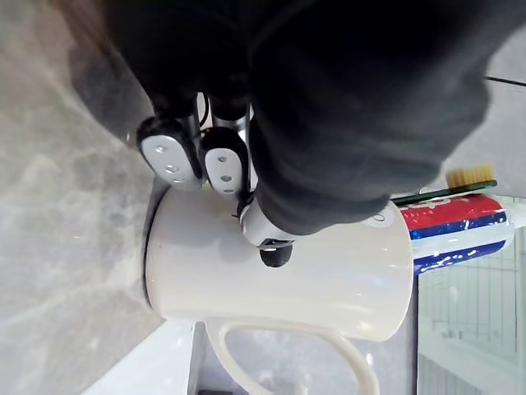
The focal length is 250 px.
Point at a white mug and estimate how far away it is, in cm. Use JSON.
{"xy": [343, 284], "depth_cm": 14.2}
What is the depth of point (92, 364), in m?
0.11
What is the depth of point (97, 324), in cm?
11.2
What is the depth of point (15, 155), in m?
0.07
